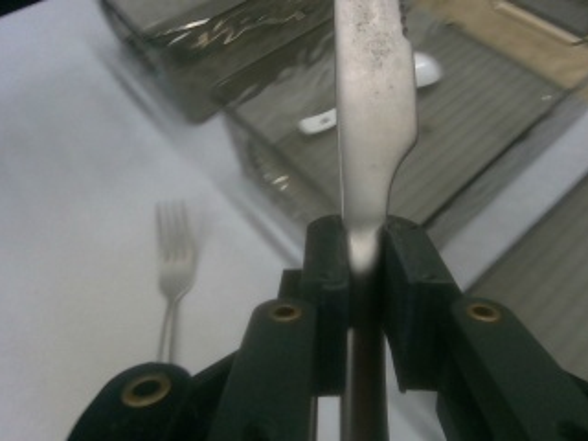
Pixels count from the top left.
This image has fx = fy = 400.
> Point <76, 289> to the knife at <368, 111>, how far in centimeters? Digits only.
25.5
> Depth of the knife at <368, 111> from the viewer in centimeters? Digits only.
8.6
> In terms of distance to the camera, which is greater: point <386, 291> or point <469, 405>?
point <386, 291>
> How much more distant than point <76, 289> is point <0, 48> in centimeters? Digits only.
14.2
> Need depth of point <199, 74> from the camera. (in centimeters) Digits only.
30.3
